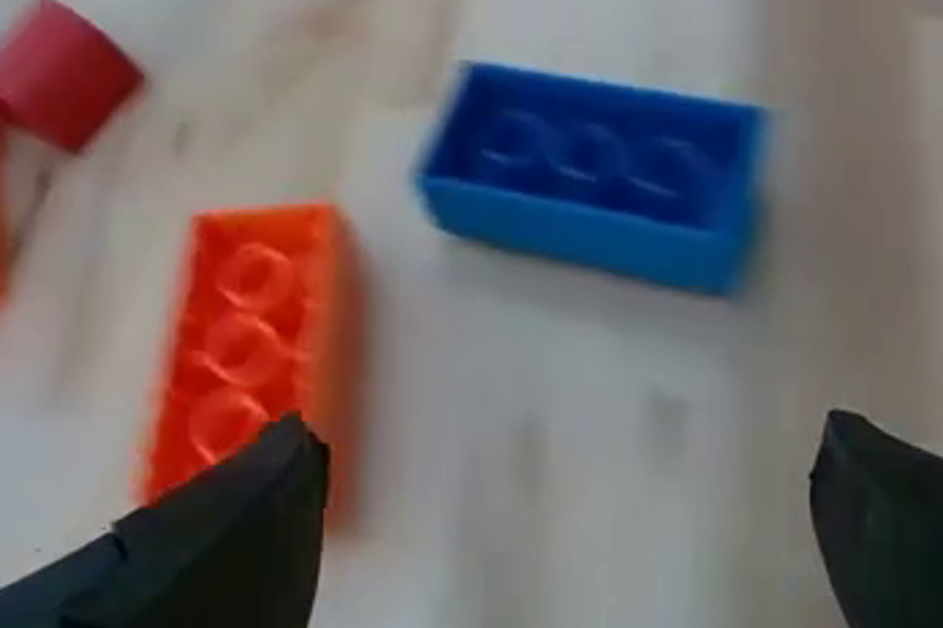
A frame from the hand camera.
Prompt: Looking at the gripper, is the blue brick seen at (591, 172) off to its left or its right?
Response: right

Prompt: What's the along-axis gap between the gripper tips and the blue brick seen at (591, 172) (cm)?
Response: 7.6 centimetres

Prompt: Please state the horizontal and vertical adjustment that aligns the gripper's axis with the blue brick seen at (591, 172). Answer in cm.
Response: 1.1 centimetres to the right, 2.1 centimetres up

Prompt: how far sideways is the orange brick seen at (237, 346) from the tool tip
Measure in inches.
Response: 2.3 inches to the left

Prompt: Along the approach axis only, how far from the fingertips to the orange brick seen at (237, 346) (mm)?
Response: 60 millimetres

